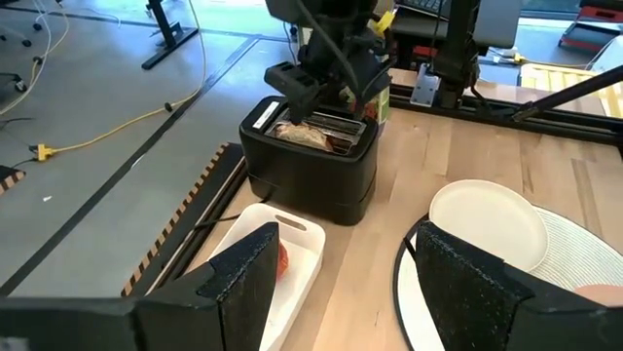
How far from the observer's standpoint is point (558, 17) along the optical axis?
8.474 feet

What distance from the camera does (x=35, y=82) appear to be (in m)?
2.565

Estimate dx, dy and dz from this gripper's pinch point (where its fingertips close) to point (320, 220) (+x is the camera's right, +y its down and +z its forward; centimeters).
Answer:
(0.1, 5.7, 46.4)

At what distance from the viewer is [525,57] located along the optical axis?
229.5 centimetres

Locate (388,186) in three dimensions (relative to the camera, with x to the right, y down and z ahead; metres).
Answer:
(0.145, 0.015, 0.615)

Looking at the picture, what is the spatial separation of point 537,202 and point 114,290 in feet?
5.134

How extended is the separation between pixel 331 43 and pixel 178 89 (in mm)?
2395

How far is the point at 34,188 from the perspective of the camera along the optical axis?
1.791 metres

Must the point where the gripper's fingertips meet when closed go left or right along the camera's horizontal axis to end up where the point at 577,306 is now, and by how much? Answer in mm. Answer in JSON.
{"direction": "right", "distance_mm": 34}

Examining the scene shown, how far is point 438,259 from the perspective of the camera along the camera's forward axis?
0.086m

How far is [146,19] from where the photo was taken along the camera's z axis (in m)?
3.276

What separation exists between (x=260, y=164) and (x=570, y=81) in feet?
5.540

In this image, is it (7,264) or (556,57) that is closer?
(7,264)

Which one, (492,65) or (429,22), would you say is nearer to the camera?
(429,22)

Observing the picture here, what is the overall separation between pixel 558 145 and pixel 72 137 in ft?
8.408

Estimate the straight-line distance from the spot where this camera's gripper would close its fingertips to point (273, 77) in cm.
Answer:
27.4

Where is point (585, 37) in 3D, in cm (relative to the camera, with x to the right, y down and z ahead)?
(199.0, -103.7, 229.3)

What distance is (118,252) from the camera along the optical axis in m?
1.484

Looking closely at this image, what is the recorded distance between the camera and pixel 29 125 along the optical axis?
2.184 metres

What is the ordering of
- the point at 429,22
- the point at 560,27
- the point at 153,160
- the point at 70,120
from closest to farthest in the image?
the point at 429,22 → the point at 153,160 → the point at 70,120 → the point at 560,27

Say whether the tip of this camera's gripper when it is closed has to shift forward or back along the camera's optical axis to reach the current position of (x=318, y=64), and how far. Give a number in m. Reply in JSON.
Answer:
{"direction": "forward", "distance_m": 0.261}

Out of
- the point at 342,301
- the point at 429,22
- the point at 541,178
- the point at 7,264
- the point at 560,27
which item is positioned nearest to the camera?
the point at 342,301

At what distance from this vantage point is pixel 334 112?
52.7 cm

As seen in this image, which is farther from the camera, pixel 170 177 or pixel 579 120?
pixel 170 177

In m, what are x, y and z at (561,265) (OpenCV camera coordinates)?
(0.387, 0.136, 0.489)

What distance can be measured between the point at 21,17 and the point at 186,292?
16.246ft

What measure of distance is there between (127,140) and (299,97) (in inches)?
81.58
